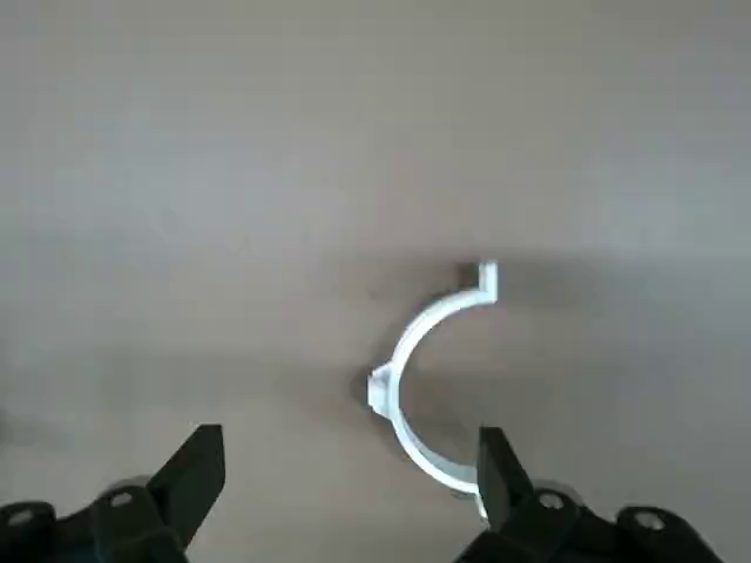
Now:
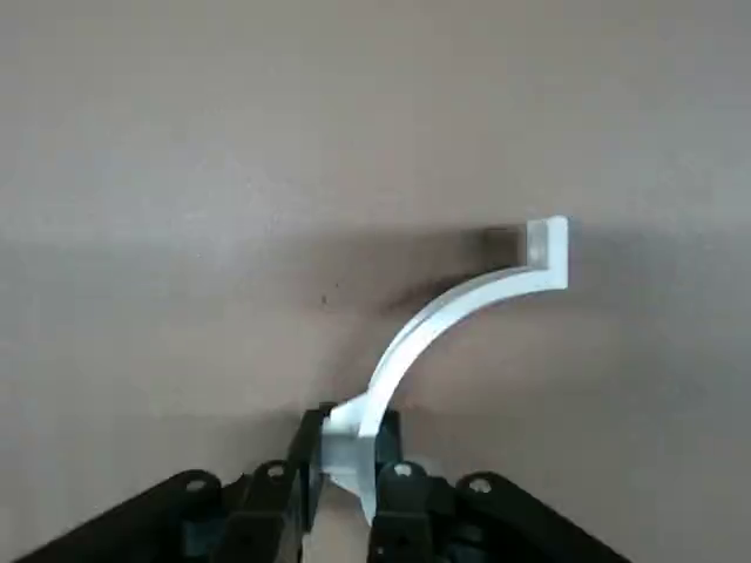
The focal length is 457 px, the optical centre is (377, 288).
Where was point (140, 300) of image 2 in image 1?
[268, 279]
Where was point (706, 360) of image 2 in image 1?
[599, 340]
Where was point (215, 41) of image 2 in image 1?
[328, 131]
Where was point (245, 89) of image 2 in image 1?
[343, 161]
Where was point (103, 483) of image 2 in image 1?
[235, 387]
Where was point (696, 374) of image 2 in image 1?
[592, 348]
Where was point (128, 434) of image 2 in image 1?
[253, 358]
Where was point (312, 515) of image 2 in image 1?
on the gripper
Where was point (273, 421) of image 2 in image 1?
[342, 357]
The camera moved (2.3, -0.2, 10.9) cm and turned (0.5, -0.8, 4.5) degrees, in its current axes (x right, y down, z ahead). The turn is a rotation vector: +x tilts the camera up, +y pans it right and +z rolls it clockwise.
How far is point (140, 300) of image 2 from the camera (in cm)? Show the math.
Same point in image 1: (268, 279)
Lens distortion: small
With the camera's turn undone = (268, 279) rotated by (-0.5, 0.8, -4.5) degrees = (275, 291)
Parallax in x = 275 - 140 = 135 px
Pixels from centre = 275 - 377 = -102 px
Depth = (focal length · move right - pixels from centre · move ahead) / parallax = (457 · 2.3 - (-102) · 10.9) / 135 = (1051.1 - (-1111.8)) / 135 = 2162.9 / 135 = 16.0 cm
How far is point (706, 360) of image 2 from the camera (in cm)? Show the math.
Same point in image 1: (599, 340)
Lens distortion: small
With the camera's turn undone = (599, 340) rotated by (-0.5, 0.8, -4.5) degrees = (611, 326)
Parallax in x = 611 - 706 = -95 px
Pixels from centre = 611 - 377 = 234 px
Depth = (focal length · move right - pixels from centre · move ahead) / parallax = (457 · 2.3 - 234 · 10.9) / (-95) = (1051.1 - 2550.6) / (-95) = -1499.5 / (-95) = 15.8 cm
